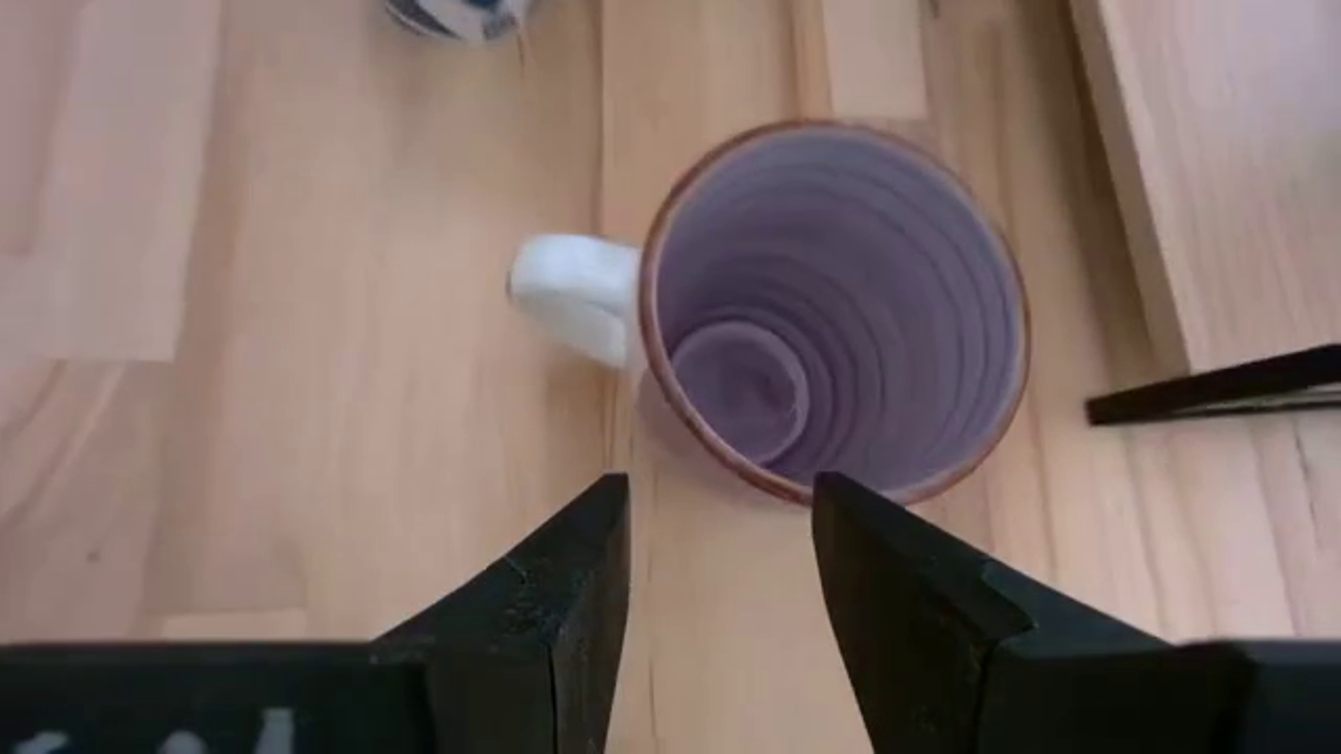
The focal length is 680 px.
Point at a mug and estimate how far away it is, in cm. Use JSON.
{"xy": [841, 334], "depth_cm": 20.9}
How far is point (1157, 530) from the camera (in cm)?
25.4
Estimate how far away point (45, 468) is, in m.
0.204
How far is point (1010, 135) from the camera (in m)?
0.283
